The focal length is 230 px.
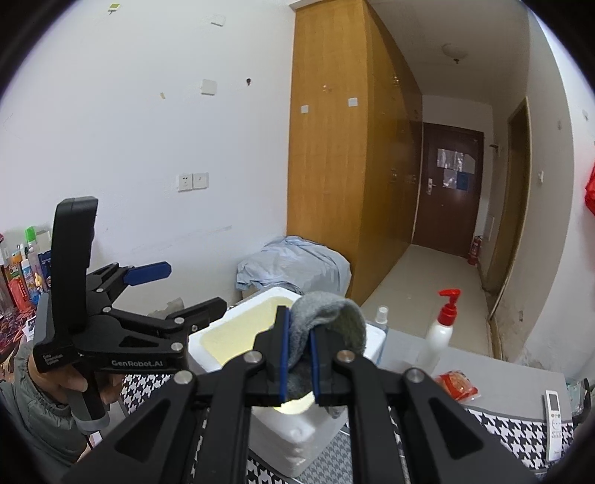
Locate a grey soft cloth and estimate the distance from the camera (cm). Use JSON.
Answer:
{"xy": [330, 317], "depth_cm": 10.7}

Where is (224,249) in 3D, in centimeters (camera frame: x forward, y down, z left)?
(132.2, -2.3, 44.3)

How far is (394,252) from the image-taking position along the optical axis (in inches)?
98.10

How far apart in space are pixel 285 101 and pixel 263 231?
96.2 cm

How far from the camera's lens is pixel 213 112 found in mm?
993

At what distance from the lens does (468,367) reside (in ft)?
1.10

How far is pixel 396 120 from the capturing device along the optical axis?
63.24 inches

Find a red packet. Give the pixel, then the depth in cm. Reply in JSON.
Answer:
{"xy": [455, 385], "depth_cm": 28.2}

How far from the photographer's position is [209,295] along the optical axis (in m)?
1.30

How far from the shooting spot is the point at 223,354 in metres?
0.26

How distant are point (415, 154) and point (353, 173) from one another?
6.634ft

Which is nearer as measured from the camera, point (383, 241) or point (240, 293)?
point (240, 293)

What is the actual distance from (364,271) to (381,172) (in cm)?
74.9

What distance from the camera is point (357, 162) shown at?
4.147ft

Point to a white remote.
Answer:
(555, 420)

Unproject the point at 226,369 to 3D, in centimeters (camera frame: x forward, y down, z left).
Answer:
(7.0, 4.1, 2.5)

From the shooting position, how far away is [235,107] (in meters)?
1.08

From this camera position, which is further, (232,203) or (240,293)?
(240,293)

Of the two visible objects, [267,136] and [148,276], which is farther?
[267,136]

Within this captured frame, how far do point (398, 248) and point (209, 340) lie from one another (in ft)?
8.90
